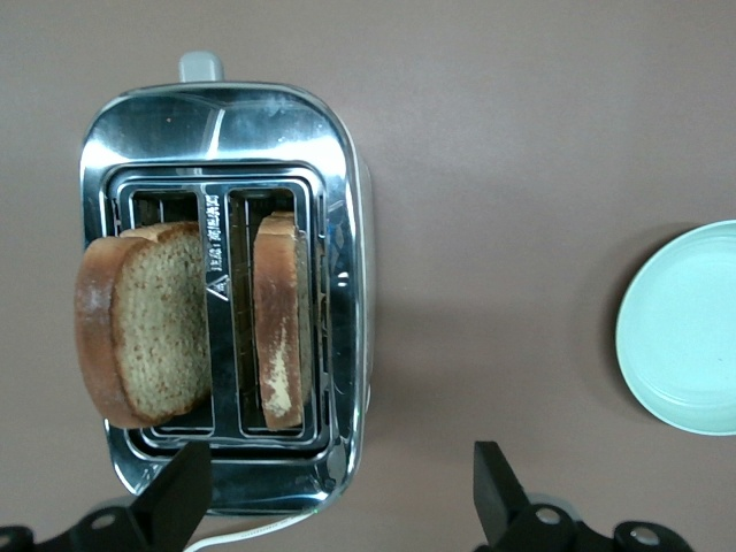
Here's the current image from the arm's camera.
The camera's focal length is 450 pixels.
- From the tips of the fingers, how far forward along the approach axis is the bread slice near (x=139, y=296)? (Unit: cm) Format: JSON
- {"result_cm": 5.6}
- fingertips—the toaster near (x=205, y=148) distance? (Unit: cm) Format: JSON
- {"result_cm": 16.4}
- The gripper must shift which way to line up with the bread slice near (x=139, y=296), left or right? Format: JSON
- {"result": "left"}
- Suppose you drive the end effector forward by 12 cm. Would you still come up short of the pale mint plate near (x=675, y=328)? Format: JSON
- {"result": true}
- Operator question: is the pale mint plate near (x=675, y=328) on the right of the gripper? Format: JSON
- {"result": true}
